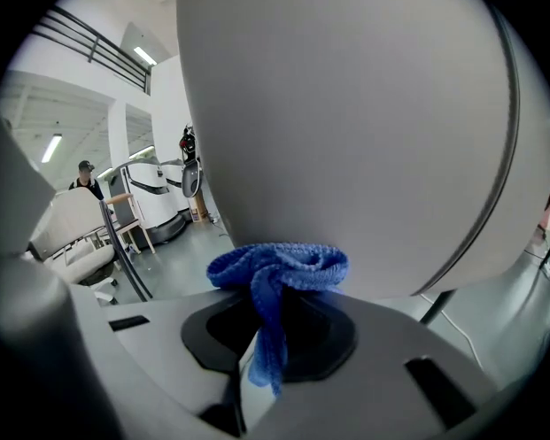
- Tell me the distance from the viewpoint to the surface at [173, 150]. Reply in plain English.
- Estimated at 1.93 m.
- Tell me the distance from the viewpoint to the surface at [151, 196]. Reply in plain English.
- Estimated at 1.17 m.
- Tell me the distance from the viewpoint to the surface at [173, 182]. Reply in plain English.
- Estimated at 1.66 m.
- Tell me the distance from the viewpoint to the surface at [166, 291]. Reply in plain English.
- Estimated at 0.71 m.
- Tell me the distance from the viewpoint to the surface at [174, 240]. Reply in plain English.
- Estimated at 1.38 m.
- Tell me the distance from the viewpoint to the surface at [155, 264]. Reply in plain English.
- Estimated at 0.98 m.
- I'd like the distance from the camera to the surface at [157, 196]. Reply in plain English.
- Depth: 1.22 m.
